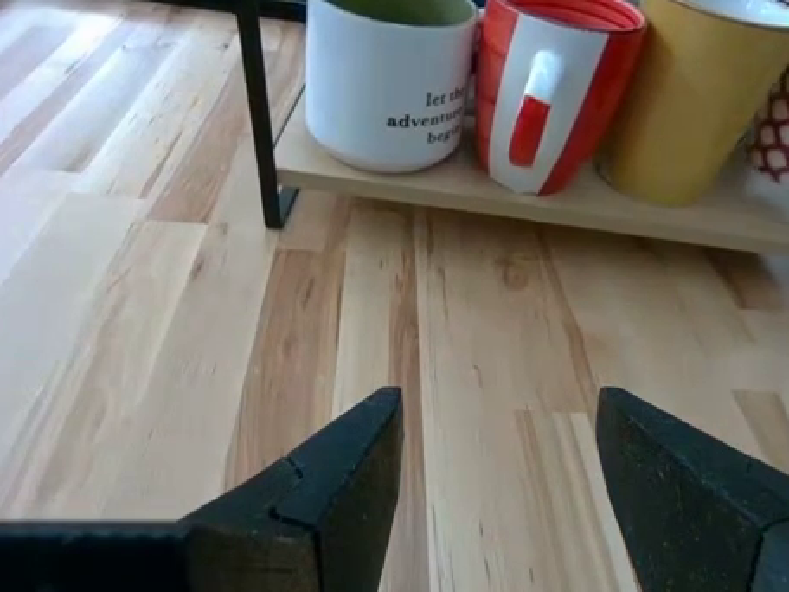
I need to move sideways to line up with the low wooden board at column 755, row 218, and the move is 19.4 cm right.
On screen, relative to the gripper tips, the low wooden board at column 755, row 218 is higher.
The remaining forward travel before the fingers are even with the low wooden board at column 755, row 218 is 28.8 cm.
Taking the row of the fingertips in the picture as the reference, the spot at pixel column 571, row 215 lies above it.
